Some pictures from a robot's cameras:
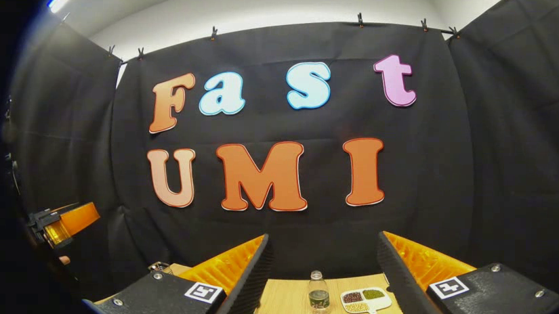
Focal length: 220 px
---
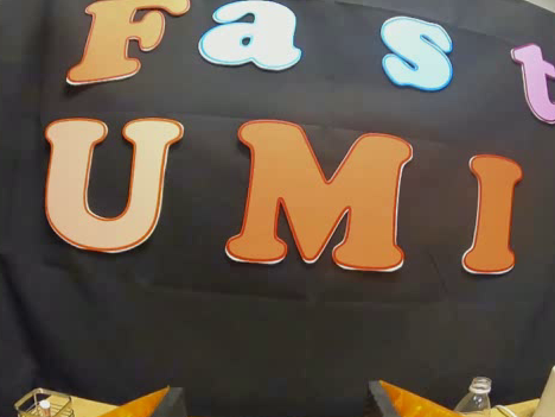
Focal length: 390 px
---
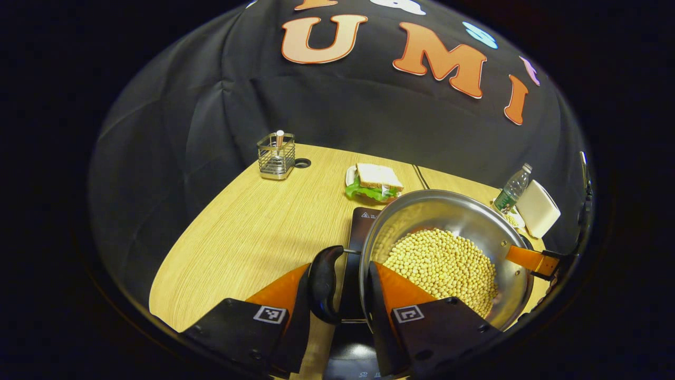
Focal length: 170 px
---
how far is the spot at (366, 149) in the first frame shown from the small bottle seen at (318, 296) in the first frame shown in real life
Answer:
Approximately 61.5cm.
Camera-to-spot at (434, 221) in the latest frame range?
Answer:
Approximately 22.9cm.
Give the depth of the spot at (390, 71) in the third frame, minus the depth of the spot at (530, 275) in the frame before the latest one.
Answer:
-33.4cm.
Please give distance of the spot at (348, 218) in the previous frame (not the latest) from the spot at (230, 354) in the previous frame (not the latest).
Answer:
Approximately 37.4cm.
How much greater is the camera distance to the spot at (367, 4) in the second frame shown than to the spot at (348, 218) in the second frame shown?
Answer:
Approximately 11.1cm.
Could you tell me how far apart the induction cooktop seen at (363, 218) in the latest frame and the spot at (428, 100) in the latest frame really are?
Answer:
Approximately 47.9cm.
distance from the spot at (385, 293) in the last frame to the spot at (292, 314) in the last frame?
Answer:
Approximately 5.9cm.
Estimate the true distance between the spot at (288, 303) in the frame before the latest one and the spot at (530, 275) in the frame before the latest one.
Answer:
Approximately 55.2cm.
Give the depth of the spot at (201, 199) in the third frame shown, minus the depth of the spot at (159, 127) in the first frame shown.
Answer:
-43.0cm.
